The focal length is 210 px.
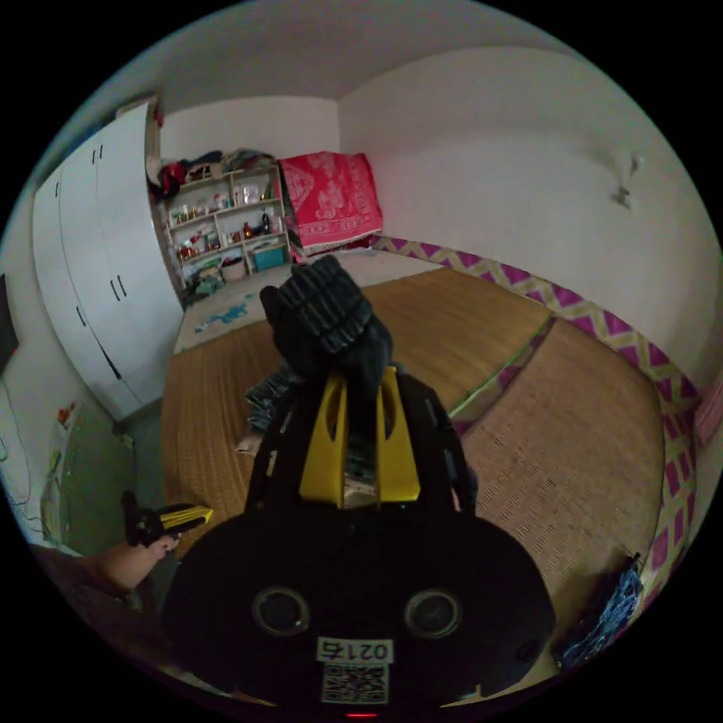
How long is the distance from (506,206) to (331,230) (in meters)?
1.537

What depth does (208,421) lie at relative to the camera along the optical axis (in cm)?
57.3

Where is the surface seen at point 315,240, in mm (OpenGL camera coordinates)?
(-474, 1229, -1807)

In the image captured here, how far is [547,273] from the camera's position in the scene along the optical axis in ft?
3.457

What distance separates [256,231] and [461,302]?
2.025m

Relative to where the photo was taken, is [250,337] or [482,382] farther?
[250,337]

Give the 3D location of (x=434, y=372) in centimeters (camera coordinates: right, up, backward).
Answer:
(22.9, -0.6, -69.5)

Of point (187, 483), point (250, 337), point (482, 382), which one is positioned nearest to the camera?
point (187, 483)

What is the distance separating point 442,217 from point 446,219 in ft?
0.158

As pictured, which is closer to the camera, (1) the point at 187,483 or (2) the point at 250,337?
(1) the point at 187,483

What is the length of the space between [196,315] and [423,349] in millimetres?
1495

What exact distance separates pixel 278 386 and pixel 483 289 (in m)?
1.378

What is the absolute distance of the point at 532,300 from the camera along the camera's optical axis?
1.163 m

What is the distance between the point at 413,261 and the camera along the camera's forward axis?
68.76 inches

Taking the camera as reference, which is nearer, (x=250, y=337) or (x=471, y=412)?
(x=471, y=412)

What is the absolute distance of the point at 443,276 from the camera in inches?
56.52

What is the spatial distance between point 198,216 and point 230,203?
1.098 ft

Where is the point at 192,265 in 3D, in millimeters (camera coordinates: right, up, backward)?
(-1702, 1028, -1562)

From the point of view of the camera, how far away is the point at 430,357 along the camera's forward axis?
0.754 meters

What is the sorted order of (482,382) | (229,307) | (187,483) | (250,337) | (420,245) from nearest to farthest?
1. (187,483)
2. (482,382)
3. (250,337)
4. (229,307)
5. (420,245)

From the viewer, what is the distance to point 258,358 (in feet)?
2.627

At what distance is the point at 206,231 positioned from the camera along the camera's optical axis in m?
1.506

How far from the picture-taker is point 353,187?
1702mm
